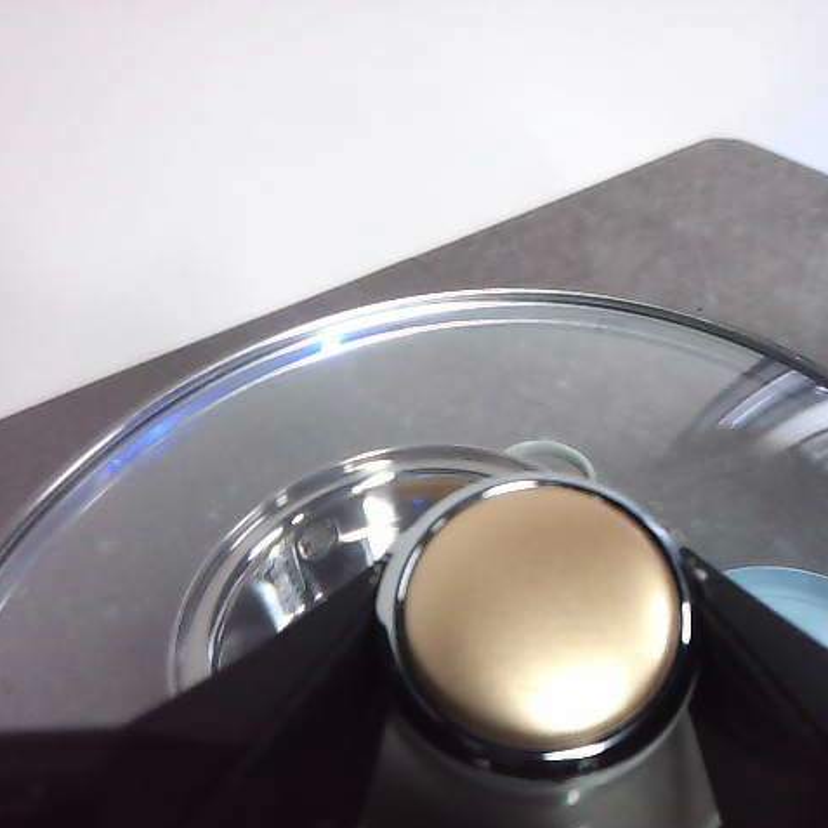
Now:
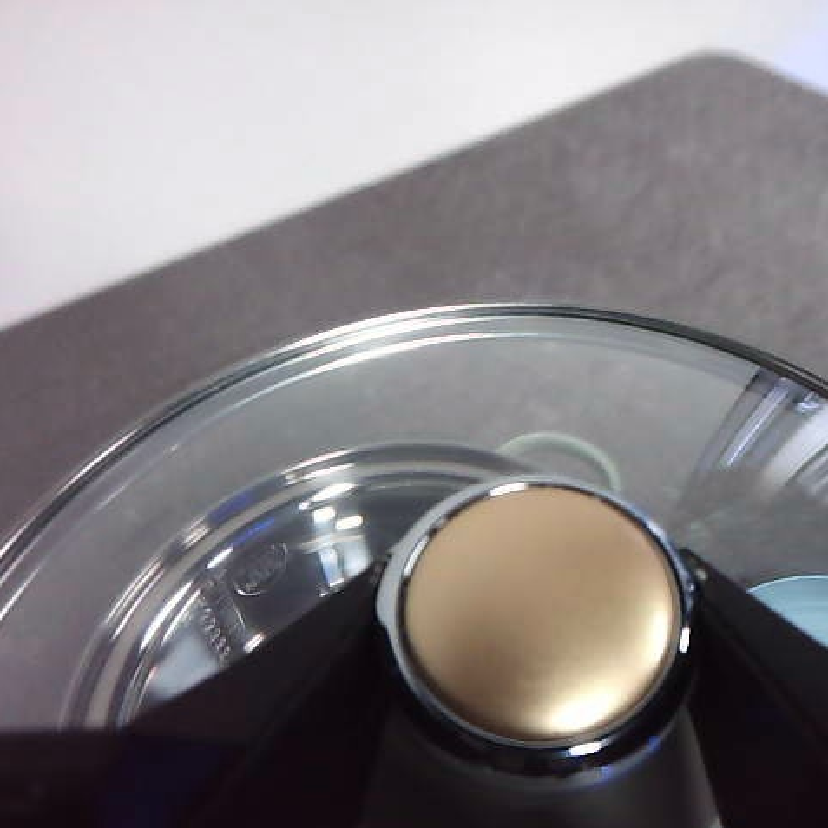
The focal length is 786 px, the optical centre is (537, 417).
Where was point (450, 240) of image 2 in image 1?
hidden
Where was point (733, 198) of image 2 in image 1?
[729, 264]
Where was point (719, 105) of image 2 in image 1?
[722, 184]
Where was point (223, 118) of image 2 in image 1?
[295, 202]
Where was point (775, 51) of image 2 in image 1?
[780, 136]
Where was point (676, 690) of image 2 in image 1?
on the gripper
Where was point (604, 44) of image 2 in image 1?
[620, 135]
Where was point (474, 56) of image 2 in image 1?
[505, 148]
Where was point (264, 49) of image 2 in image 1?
[331, 146]
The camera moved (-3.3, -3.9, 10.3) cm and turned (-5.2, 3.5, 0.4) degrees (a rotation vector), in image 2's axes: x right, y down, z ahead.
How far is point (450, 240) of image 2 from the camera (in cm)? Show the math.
In image 1: hidden, so can't triangulate
Depth by eye ≈ 72.2 cm
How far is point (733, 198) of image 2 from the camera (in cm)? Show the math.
In image 1: (729, 264)
Lens distortion: small
With the camera's turn undone = (729, 264) rotated by (5.2, -3.5, -0.4) degrees = (681, 190)
Disparity in x = 681 - 733 = -52 px
Pixels from centre = 681 - 537 = 144 px
Depth = (focal length * move right - pixels from centre * move ahead) / disparity = (786 * (-3.3) - 144 * 10.3) / (-52) = (-2593.8 - 1483.2) / (-52) = -4077 / (-52) = 78.4 cm
